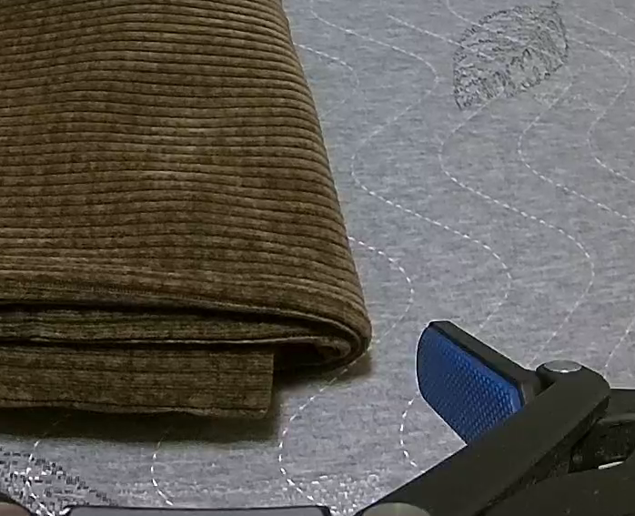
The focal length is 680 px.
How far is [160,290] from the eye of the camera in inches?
9.88

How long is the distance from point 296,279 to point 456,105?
0.686 feet

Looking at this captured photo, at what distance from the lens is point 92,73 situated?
1.034 ft

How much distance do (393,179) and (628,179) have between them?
0.525 ft

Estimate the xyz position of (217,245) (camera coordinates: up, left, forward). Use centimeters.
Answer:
(0.5, 4.0, 27.3)

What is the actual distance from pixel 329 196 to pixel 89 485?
168mm

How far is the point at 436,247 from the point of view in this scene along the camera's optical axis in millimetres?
357

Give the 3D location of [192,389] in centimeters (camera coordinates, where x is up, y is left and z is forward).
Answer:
(-5.1, 4.6, 25.3)

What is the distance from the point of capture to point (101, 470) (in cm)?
26.6

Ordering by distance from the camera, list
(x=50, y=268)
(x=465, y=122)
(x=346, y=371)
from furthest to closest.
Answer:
(x=465, y=122) → (x=346, y=371) → (x=50, y=268)

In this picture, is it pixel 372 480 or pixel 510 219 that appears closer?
pixel 372 480

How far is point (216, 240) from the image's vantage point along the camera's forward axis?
0.900 ft

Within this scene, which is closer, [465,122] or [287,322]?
[287,322]

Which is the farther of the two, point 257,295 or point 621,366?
point 621,366

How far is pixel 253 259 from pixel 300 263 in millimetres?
20

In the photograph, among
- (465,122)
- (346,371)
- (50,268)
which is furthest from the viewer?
(465,122)

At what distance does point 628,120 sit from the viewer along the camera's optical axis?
43.8 cm

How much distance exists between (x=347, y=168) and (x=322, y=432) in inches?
6.17

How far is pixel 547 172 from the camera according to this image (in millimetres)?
398

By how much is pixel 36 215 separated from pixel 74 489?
118 millimetres

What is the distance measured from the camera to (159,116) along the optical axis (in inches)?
12.43

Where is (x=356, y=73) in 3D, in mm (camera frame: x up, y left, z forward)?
(119, -27, 430)

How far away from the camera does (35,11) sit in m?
0.33
